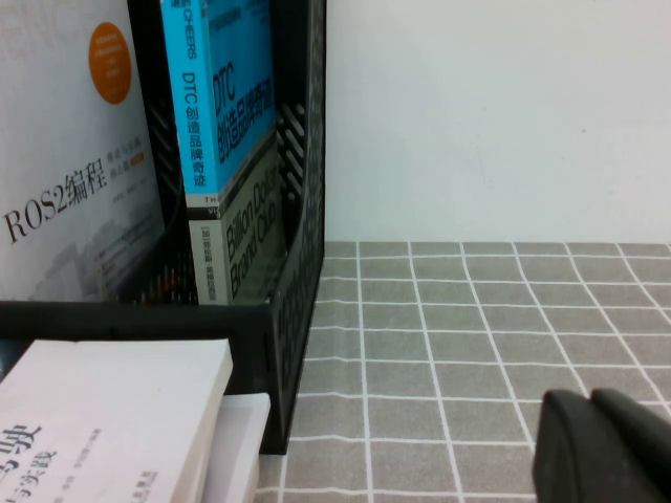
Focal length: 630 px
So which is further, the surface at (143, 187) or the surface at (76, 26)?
The surface at (143, 187) sits farther back.
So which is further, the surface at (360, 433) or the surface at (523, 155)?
The surface at (523, 155) sits farther back.
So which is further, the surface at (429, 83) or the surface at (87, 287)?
The surface at (429, 83) sits farther back.
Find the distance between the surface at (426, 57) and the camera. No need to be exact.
About 53 cm from the camera.
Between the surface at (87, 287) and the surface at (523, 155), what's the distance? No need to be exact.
Estimated: 38 cm.
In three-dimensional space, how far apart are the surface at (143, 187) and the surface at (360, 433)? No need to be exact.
Close to 23 cm.
